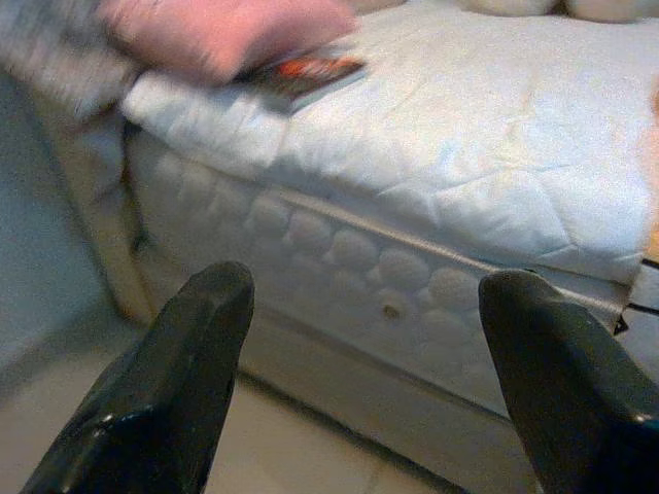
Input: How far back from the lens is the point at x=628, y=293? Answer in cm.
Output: The depth is 40.9 cm.
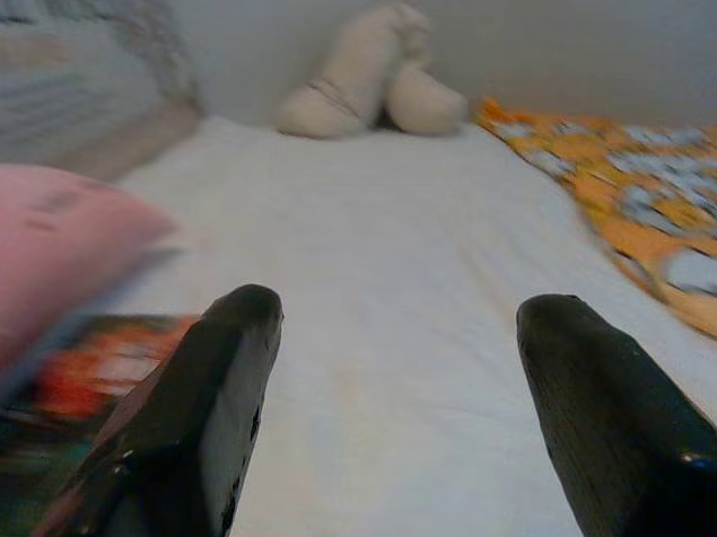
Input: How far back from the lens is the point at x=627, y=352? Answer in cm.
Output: The depth is 7.2 cm.
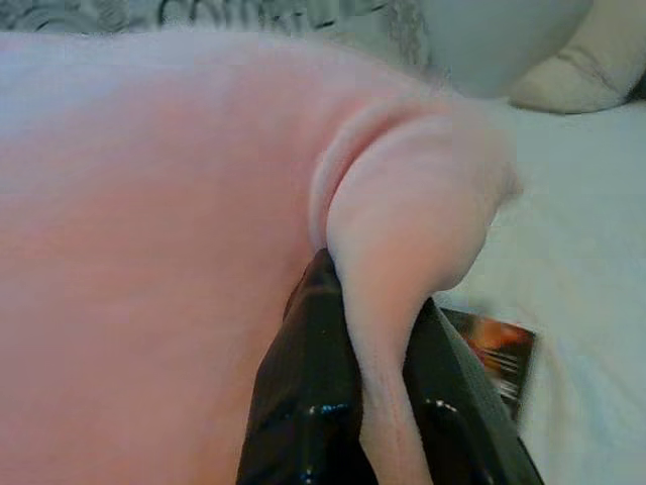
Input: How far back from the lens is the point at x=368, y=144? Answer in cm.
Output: The depth is 10.1 cm.
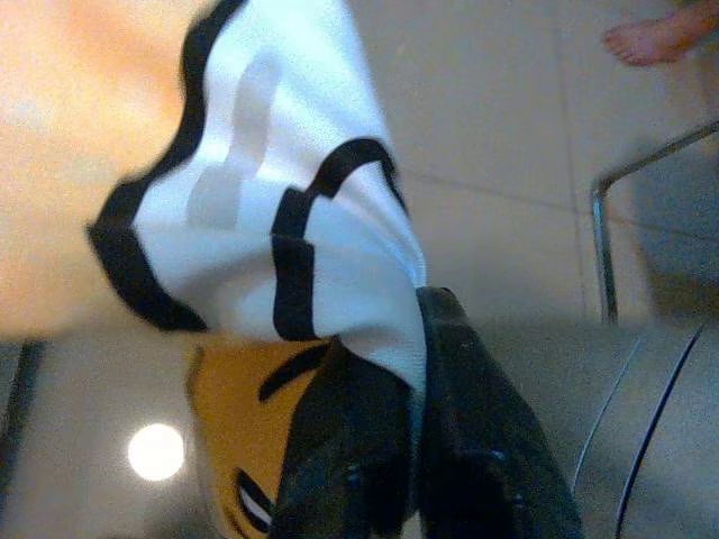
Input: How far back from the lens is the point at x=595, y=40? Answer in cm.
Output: The depth is 101.1 cm.
